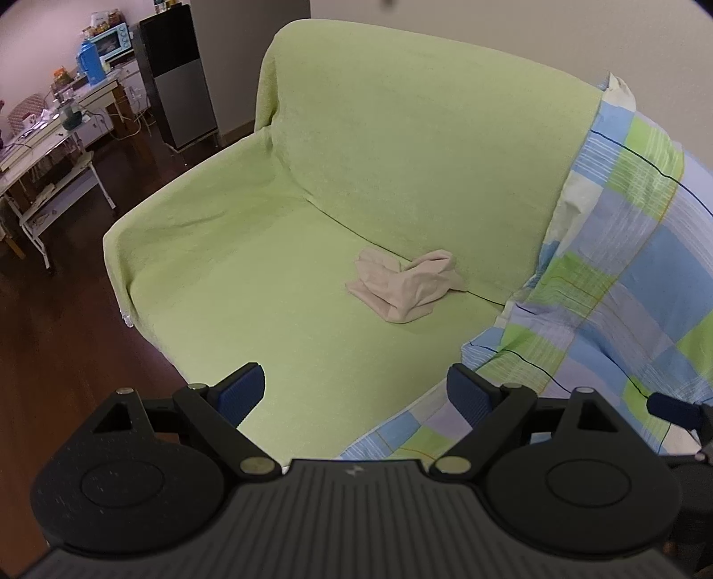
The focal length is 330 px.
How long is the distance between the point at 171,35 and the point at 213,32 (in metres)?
0.265

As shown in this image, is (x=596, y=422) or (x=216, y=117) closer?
(x=596, y=422)

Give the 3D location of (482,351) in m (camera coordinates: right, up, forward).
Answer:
(0.254, -0.120, 0.620)

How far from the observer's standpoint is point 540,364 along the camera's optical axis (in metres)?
0.573

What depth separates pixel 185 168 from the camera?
73.28 inches

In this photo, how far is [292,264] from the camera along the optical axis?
79.2 centimetres

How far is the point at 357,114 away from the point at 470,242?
1.110ft

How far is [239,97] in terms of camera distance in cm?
184.7

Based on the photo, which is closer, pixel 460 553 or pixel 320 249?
pixel 460 553

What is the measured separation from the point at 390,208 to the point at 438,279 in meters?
0.181

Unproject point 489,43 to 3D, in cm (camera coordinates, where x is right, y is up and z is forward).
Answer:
(28.1, 52.2, 50.5)

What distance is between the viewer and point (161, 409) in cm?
8.3

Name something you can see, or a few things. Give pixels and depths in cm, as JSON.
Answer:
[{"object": "green-covered sofa", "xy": [250, 285], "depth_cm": 76.1}]

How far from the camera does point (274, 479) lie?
0.188ft

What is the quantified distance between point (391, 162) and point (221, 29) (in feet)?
5.941

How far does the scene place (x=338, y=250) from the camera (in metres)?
0.814

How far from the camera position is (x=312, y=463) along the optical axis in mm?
61

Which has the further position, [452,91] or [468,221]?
[468,221]
